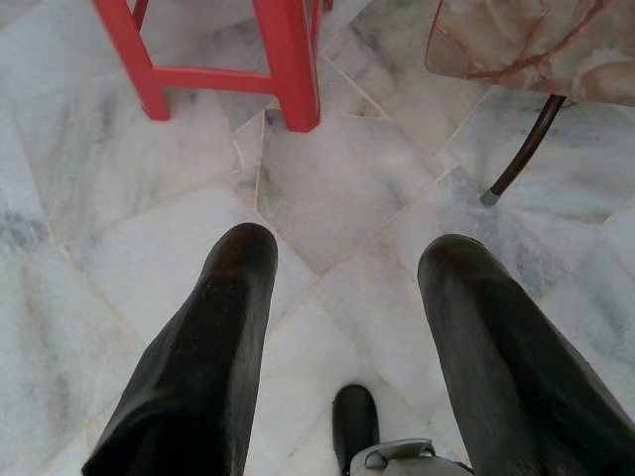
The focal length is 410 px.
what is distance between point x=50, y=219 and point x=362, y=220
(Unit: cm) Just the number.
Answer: 56.7
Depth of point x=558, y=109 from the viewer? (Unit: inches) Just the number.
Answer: 22.2
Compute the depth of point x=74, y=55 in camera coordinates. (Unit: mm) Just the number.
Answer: 834
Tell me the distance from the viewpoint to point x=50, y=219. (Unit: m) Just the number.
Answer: 0.729
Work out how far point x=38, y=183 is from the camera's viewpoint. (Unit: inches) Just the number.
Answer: 29.5
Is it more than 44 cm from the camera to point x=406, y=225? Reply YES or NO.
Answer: YES
